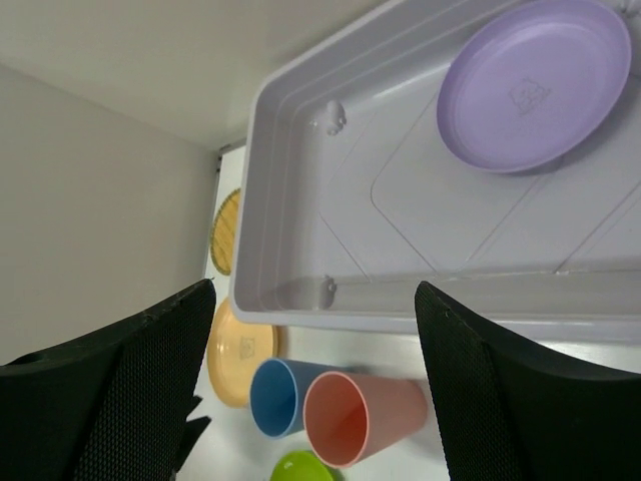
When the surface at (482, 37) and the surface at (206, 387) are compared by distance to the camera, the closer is the surface at (482, 37).
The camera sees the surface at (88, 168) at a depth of 768 mm.
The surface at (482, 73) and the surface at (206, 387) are 714 mm apart.
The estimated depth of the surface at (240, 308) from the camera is 555 mm.
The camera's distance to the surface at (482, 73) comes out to 481 mm.
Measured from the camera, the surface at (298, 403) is 419 mm away.
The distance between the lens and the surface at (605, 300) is 351 mm.
